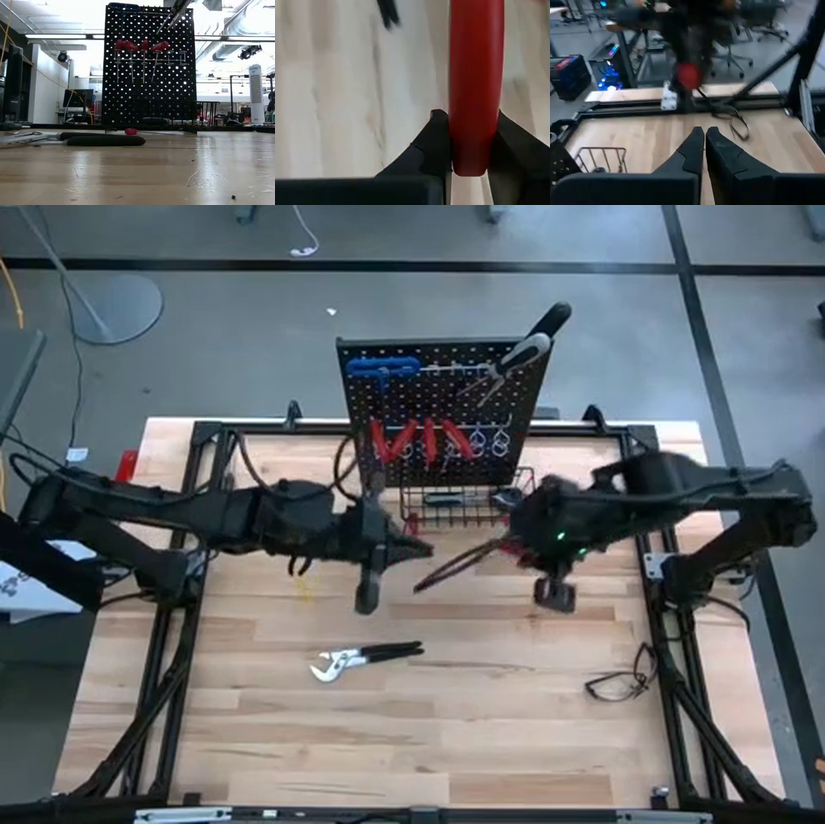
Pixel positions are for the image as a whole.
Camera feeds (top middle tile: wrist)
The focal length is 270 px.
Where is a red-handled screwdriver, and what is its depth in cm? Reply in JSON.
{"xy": [475, 41], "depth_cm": 7.4}
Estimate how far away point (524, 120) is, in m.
0.387
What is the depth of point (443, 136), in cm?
8.0
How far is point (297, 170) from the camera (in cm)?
38.1
